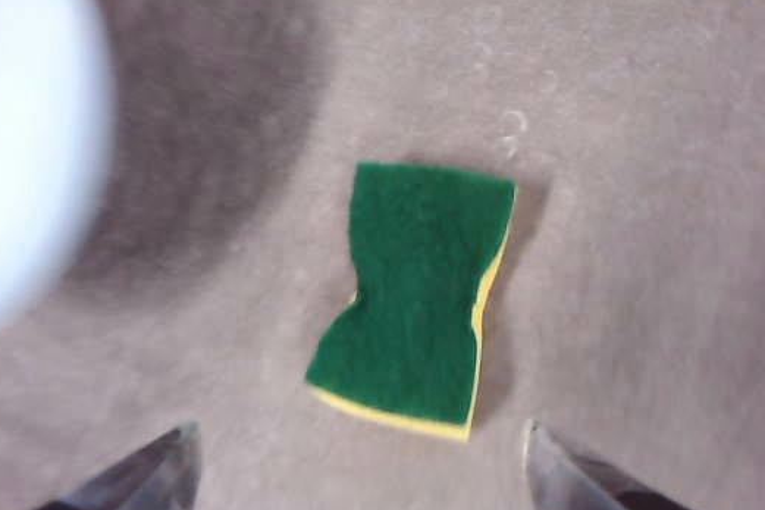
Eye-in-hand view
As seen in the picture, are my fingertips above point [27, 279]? No.
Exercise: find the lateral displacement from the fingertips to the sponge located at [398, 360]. 0.013 metres right.
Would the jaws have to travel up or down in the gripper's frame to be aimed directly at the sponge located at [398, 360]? Down.
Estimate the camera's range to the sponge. 0.250 metres.
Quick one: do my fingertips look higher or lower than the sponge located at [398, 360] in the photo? Lower.
